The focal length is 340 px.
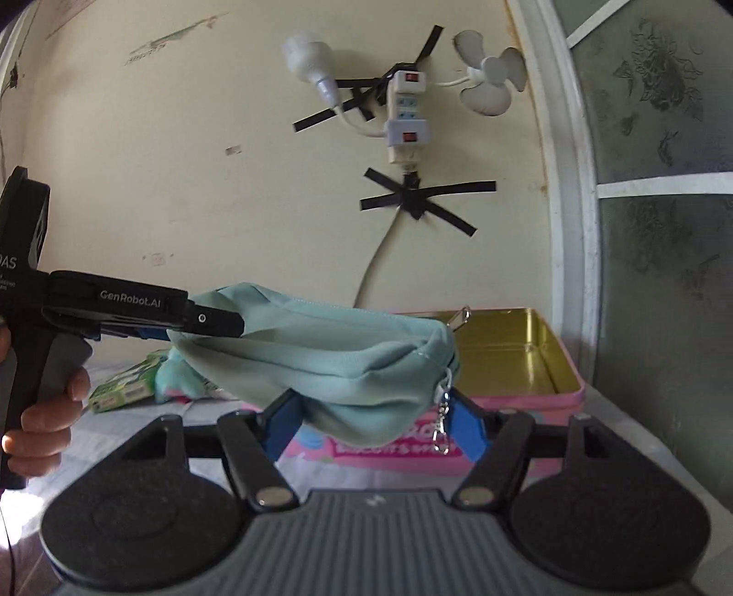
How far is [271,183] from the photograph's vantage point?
1.763 ft

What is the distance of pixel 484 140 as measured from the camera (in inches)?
20.13

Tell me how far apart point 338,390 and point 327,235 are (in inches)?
18.47

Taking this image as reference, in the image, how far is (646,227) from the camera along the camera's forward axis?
13.44 inches

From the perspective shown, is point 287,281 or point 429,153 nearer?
point 429,153

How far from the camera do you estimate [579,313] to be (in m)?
0.531

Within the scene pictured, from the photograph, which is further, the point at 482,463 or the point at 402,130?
the point at 402,130

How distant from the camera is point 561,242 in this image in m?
0.513

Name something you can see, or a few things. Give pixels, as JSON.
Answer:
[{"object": "metal clasp", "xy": [442, 427]}]

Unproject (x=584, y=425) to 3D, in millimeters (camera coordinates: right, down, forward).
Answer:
(57, 30, 77)

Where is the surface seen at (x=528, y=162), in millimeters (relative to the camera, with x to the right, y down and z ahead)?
(271, -272, 517)

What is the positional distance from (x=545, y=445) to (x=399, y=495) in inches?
1.94

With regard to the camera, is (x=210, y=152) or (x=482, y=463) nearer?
(x=482, y=463)

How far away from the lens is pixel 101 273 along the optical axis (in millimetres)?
579

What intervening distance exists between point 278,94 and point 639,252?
0.636 metres

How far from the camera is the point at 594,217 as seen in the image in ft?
1.484

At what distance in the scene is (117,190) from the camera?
535mm

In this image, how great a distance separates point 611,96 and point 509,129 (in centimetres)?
20.6
